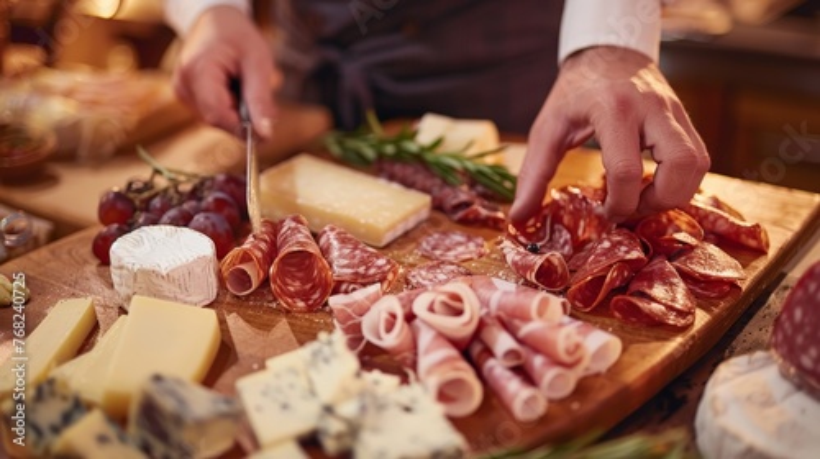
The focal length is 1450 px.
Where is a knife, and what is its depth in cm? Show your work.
Pixel: (250, 159)
Opposite edges: (236, 79), (258, 231)
Apparent size = √((258 - 236)² + (231 - 79)²) = 154 px
Physical size ≈ 11.2 cm
Depth = focal length × physical size / apparent size = 1450 × 11.2 / 154 = 105.5 cm
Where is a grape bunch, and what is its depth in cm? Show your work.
Pixel: (174, 209)
Opposite edges: (97, 215), (245, 202)
Apparent size = √((245 - 97)² + (215 - 202)²) = 149 px
Physical size ≈ 10.9 cm
Depth = focal length × physical size / apparent size = 1450 × 10.9 / 149 = 106.1 cm
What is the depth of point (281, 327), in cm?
94.1
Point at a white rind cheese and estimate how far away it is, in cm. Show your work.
Pixel: (341, 199)
Opposite edges: (259, 181), (427, 217)
Apparent size = √((427 - 259)² + (217 - 181)²) = 172 px
Physical size ≈ 12.8 cm
Depth = focal length × physical size / apparent size = 1450 × 12.8 / 172 = 107.9 cm
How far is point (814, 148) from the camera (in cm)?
146.8
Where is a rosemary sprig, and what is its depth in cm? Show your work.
Pixel: (420, 153)
Opposite edges: (325, 136), (515, 181)
Apparent size = √((515 - 325)² + (181 - 136)²) = 195 px
Physical size ≈ 15.8 cm
Depth = focal length × physical size / apparent size = 1450 × 15.8 / 195 = 117.5 cm
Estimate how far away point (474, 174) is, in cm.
112.3
